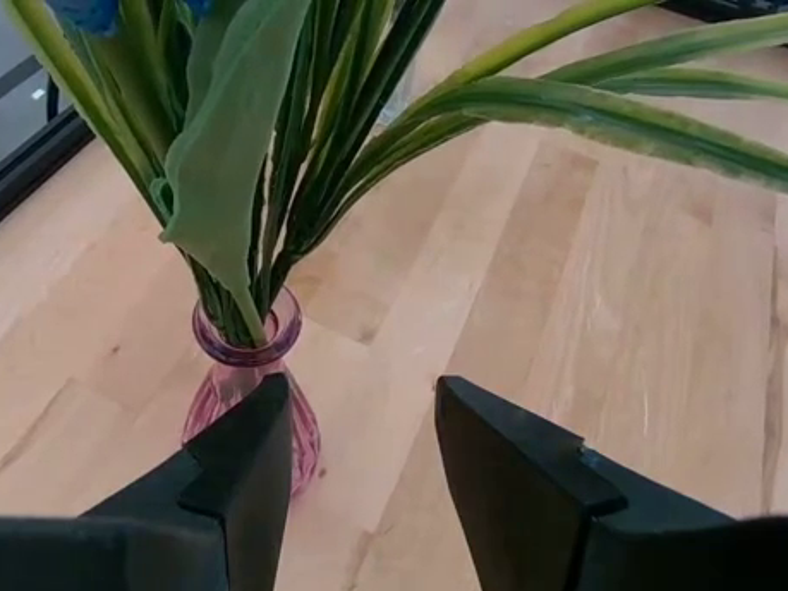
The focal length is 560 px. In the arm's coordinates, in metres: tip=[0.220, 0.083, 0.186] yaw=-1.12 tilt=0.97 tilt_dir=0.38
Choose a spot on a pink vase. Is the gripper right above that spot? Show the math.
Pink vase: pixel (244, 366)
Spot straight below the gripper: (298, 586)
Error right in the picture ≈ -0.027 m
Error up in the picture ≈ 0.036 m
Picture right, in the arm's axes = (cos(yaw), sin(yaw)) = (cos(-1.12), sin(-1.12)) = (0.436, -0.900)
Picture up, in the arm's axes = (-sin(yaw), cos(yaw)) = (0.900, 0.436)
Move = error right × picture right + error up × picture up = -0.027 × (0.436, -0.900) + 0.036 × (0.900, 0.436) = (0.021, 0.040) m
Target = tip + move = (0.220, 0.083) + (0.021, 0.040) = (0.241, 0.123) m
Distance to move = √(0.021² + 0.040²) = 0.045 m
Lined up (within 0.02 m)? 0.045 ≥ 0.02, so no
